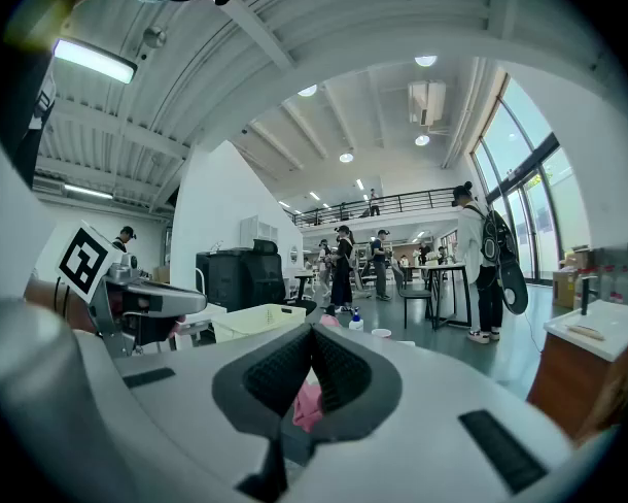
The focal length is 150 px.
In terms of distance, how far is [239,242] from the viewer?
9.968ft

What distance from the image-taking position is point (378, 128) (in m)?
4.706

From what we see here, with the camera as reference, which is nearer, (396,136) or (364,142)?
(396,136)

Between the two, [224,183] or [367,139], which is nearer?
[224,183]

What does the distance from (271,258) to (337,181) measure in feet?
20.431

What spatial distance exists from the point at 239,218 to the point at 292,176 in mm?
5640

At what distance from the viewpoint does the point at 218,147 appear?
252.9cm

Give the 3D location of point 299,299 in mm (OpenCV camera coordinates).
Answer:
(-170, 547, 1721)

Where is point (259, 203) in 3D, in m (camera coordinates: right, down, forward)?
(-1.357, -1.200, 3.677)

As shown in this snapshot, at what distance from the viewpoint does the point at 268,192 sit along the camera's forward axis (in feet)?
13.177

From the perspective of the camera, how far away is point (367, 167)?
6.127m

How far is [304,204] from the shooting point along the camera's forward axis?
27.885 ft

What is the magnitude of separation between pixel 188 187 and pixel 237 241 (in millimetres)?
1620

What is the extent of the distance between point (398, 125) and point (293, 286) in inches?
256.54

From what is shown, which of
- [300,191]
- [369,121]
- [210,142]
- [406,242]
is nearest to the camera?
[210,142]

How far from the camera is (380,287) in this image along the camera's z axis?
3.286 metres

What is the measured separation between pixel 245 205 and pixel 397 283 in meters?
3.294

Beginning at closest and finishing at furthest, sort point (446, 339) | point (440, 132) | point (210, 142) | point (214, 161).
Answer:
point (446, 339) → point (210, 142) → point (214, 161) → point (440, 132)

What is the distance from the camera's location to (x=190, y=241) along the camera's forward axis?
1.533 m

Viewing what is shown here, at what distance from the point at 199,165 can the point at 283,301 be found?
6.657ft

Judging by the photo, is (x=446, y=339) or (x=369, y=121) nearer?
(x=446, y=339)

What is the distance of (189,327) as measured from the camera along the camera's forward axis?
2.822 feet

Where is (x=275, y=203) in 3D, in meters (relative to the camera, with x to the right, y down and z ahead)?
(-1.113, -1.380, 4.284)
